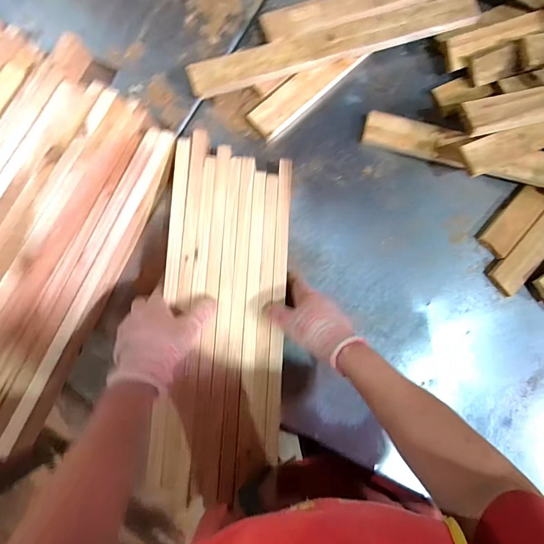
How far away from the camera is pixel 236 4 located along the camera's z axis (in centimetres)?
65.6

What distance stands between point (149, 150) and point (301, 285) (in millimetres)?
301

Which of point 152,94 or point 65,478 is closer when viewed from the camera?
point 65,478

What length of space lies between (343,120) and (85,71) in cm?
42.8

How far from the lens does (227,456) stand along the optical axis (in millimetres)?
512

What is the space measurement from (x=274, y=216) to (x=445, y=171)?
319 millimetres

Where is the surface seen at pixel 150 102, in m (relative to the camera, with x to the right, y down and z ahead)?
(-0.194, -0.281, 0.634)

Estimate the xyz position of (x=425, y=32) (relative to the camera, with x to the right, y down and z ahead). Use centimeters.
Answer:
(27.0, -41.7, 59.8)

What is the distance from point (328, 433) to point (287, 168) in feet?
1.373

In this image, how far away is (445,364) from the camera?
565 millimetres

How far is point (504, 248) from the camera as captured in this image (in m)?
0.561

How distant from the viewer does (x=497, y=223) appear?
0.574 m

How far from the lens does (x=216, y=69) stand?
1.954ft

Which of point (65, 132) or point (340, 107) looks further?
point (340, 107)

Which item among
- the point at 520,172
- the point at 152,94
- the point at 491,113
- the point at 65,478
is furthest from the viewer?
the point at 152,94

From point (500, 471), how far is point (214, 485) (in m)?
0.367

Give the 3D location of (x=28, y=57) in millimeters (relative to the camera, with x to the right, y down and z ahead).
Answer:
(-346, -313, 582)

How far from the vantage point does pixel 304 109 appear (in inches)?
23.87

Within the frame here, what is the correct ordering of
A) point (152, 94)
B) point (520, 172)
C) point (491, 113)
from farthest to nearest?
1. point (152, 94)
2. point (520, 172)
3. point (491, 113)

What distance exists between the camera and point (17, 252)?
1.687ft

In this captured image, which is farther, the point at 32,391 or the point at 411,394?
the point at 32,391

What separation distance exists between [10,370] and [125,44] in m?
0.542

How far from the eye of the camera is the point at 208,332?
0.533 metres
